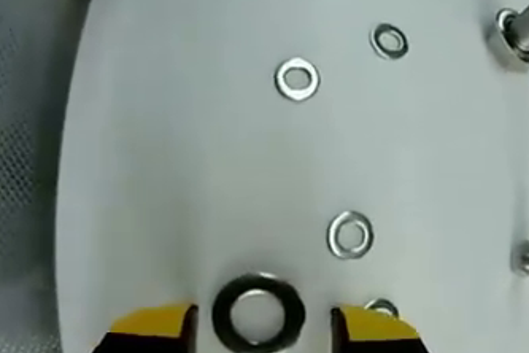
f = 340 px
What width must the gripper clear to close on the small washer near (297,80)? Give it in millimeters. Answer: About 19 millimeters.
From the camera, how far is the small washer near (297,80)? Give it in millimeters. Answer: It's roughly 140 millimeters from the lens.
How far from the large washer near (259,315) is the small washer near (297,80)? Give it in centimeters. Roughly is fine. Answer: ~10 centimeters
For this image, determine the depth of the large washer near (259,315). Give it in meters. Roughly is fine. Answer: About 0.12 meters.
